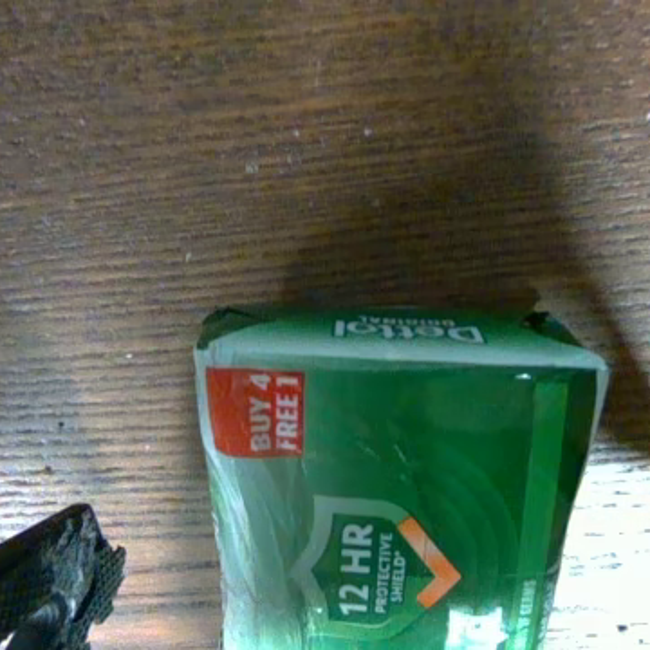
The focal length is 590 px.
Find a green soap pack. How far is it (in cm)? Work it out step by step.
Position in the image: (398, 421)
Edge pixels: (210, 479), (578, 479)
Apparent span = 578 - 210 = 368 px
Physical span ≈ 4.9 cm
Depth = focal length * physical span / apparent span = 590 * 4.9 / 368 = 7.9 cm
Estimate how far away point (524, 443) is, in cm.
7.7
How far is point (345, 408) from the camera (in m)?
0.074
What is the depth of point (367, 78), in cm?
9.0
